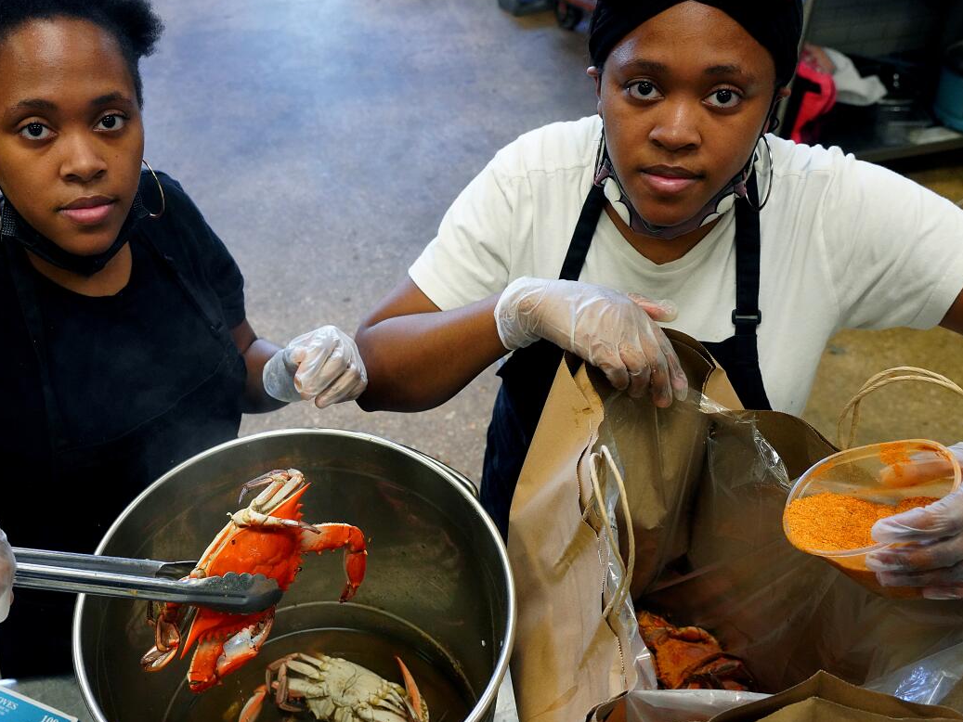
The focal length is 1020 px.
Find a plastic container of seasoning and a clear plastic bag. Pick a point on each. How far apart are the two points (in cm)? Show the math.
Plastic container of seasoning: at (865, 501), depth ≈ 73.4 cm
Clear plastic bag: at (748, 572), depth ≈ 79.7 cm
Offset in the image plane ≈ 9.1 cm
Depth offset = 79.7 − 73.4 = 6.3 cm
Distance = √(offset in the image plane² + depth offset²) = √(9.1² + 6.3²) = 11.1 cm
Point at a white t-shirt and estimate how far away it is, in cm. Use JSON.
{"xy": [802, 248], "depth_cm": 95.5}
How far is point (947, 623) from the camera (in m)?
0.66
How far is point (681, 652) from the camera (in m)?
0.81
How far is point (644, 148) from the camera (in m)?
0.85
